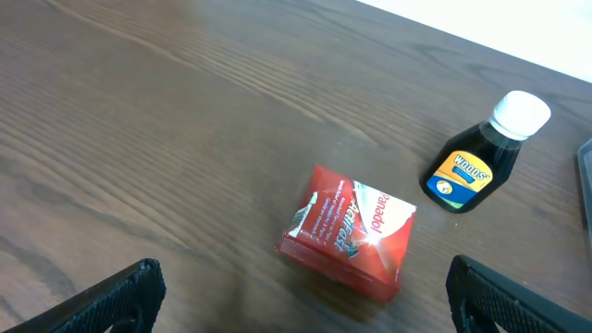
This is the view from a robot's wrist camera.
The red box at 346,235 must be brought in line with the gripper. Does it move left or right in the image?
Left
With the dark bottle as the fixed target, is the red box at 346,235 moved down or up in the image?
Up
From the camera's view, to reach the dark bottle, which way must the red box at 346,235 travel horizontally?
Right
